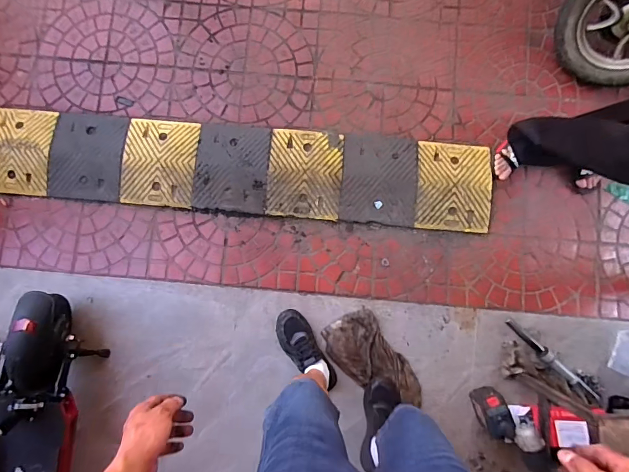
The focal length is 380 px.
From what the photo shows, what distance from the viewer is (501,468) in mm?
1265

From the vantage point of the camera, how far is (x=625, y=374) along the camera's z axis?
126.9 cm

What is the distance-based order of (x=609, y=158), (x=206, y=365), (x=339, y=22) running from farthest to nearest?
(x=339, y=22), (x=206, y=365), (x=609, y=158)

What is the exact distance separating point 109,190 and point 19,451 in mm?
782

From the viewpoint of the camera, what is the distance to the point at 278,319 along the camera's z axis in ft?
3.98

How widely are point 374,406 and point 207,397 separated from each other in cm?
54.1

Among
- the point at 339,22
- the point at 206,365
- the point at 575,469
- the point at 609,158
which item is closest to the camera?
the point at 575,469

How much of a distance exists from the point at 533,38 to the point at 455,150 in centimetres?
51.4

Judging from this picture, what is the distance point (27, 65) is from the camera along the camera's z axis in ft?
4.28

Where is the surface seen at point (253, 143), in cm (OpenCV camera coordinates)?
(-20.9, -31.2, 127.1)

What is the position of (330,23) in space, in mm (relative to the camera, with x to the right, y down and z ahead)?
(52, -752, 1354)

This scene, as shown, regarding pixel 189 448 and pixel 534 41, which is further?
pixel 534 41

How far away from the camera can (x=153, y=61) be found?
131.5 cm

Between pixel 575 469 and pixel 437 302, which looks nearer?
pixel 575 469

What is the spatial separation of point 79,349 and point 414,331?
1041mm

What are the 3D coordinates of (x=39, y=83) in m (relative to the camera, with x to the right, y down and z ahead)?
(-0.980, -0.541, 1.289)

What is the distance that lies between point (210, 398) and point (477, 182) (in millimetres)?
1137

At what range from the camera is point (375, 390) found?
1203mm

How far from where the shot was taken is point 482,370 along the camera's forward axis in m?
1.27

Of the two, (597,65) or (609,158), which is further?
(597,65)

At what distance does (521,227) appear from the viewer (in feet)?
4.28

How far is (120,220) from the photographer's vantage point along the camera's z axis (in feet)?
4.04

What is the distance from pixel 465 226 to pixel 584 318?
48.0 centimetres
